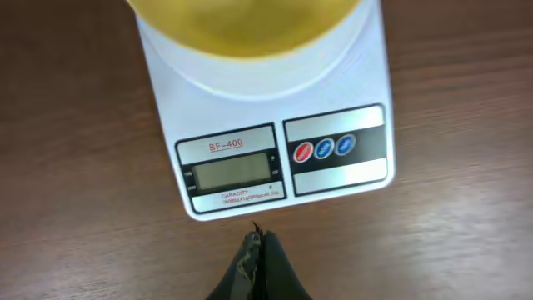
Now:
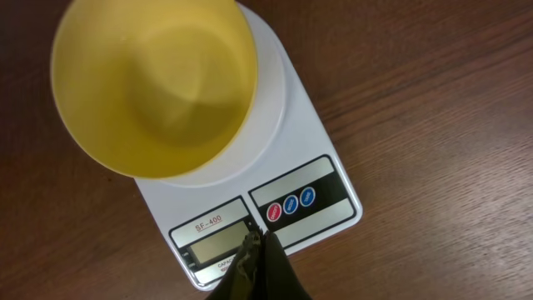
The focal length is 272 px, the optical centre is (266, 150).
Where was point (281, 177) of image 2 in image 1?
[325, 116]
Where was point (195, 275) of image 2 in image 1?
[192, 200]
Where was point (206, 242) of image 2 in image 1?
[217, 166]
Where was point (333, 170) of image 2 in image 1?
[382, 123]
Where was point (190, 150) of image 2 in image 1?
[240, 46]
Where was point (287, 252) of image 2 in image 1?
[302, 199]
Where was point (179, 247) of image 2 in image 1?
[182, 164]
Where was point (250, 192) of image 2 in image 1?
[285, 121]
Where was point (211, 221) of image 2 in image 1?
[230, 143]
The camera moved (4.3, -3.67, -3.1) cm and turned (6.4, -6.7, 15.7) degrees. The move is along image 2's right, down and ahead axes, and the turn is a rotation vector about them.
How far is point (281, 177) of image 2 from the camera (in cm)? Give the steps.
Match in image 1: (325, 116)
Lens distortion: small
With the camera's turn undone = (325, 116) rotated by (-6.4, 6.7, -15.7) degrees = (350, 126)
Disparity in x = 350 − 281 = 69 px
Pixels from centre = 350 − 266 = 84 px
Depth = (focal length × move right − pixels from centre × move ahead) ÷ disparity = (272 × 4.3 − 84 × (-3.1)) ÷ 69 = (1169.6 − (-260.4)) ÷ 69 = 1430 ÷ 69 = 20.7 cm
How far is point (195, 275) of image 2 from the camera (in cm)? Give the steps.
Match in image 1: (192, 200)
Lens distortion: small
With the camera's turn undone = (192, 200) rotated by (-6.4, 6.7, -15.7) degrees = (244, 245)
Disparity in x = 244 − 195 = 49 px
Pixels from centre = 244 − 266 = -22 px
Depth = (focal length × move right − pixels from centre × move ahead) ÷ disparity = (272 × 4.3 − (-22) × (-3.1)) ÷ 49 = (1169.6 − 68.2) ÷ 49 = 1101.4 ÷ 49 = 22.5 cm
